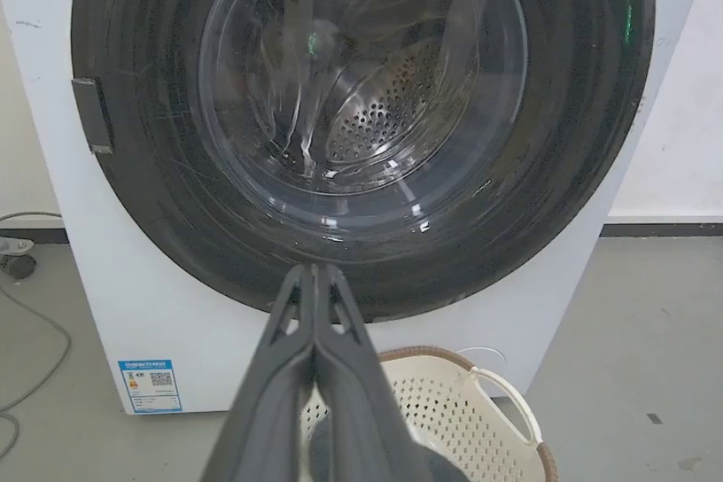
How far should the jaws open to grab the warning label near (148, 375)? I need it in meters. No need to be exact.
0.07

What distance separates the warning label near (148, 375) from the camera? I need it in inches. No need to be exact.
23

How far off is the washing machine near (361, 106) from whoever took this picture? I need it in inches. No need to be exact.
18

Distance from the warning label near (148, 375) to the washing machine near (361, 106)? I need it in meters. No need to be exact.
0.44

